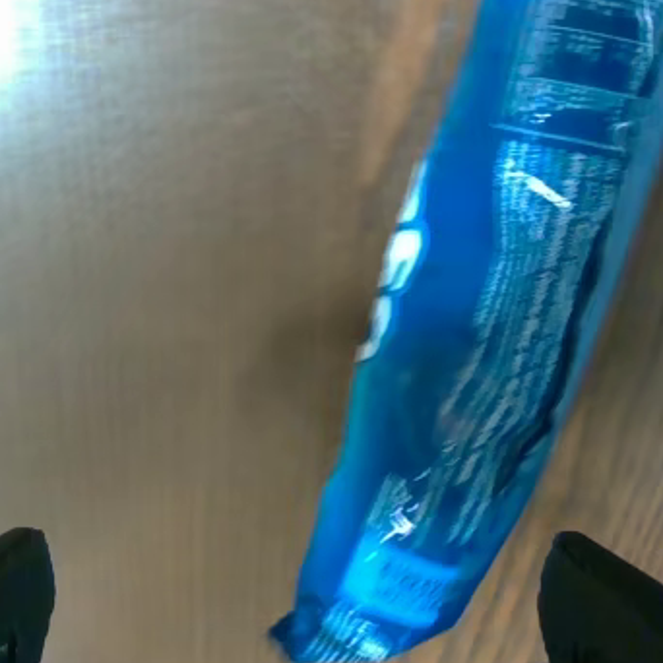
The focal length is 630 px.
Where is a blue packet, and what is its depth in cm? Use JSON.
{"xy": [539, 165], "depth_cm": 11.3}
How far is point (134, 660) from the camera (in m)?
0.21
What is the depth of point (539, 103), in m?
0.11
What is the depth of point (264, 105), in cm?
13.9
